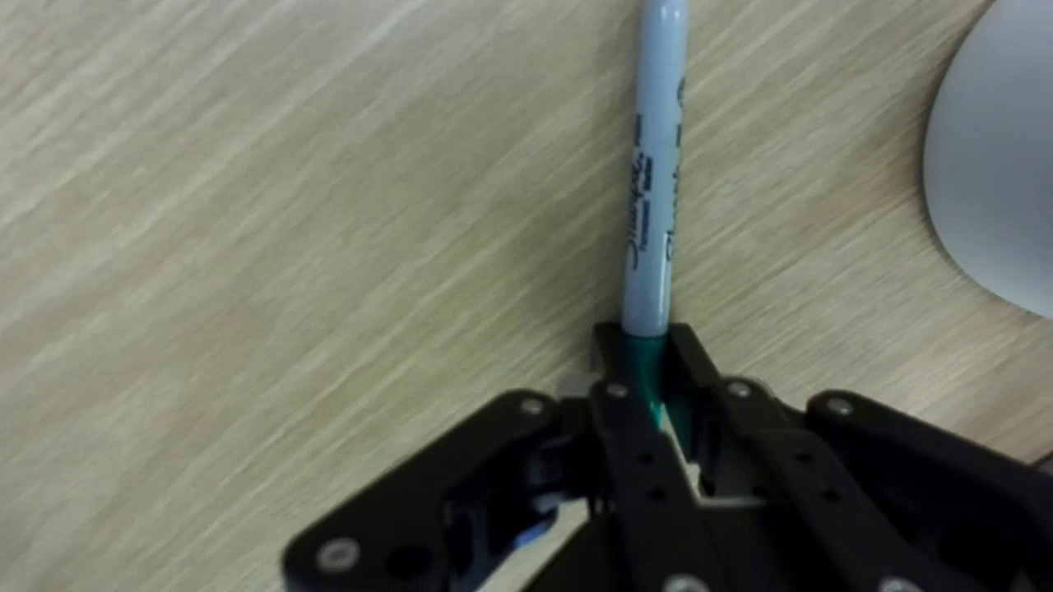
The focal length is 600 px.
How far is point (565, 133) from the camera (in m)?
0.154
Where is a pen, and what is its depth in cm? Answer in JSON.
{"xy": [663, 31], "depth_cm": 14.0}
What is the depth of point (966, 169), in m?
0.153
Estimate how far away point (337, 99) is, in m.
0.146
